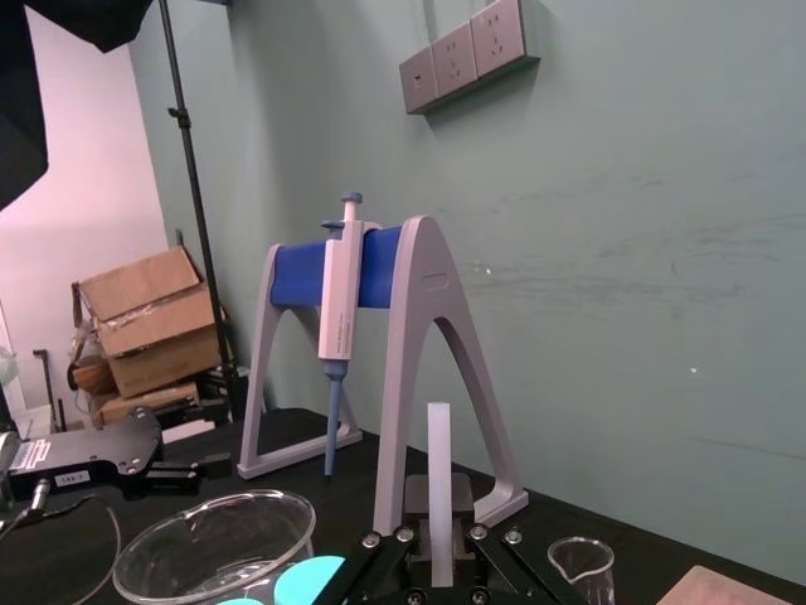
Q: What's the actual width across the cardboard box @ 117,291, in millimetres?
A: 147 mm or so.
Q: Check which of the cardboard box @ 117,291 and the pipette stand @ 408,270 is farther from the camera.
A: The cardboard box is the more distant one.
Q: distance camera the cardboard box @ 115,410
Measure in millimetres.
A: Roughly 1611 mm.
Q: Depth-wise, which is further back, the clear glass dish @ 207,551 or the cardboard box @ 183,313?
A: The cardboard box sits farther back.
